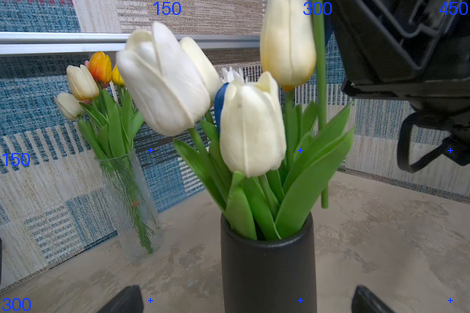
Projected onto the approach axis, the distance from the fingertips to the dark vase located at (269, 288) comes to 0.042 metres.
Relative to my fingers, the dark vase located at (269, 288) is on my right.
